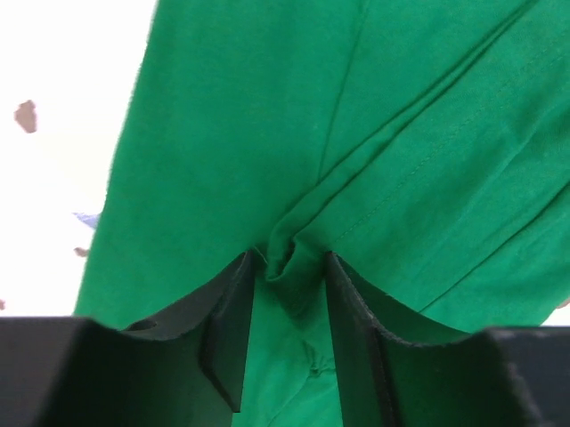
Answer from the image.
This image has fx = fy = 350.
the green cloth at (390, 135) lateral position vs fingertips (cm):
right: 3.9
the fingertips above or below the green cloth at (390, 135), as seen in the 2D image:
below
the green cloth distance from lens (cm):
13.2
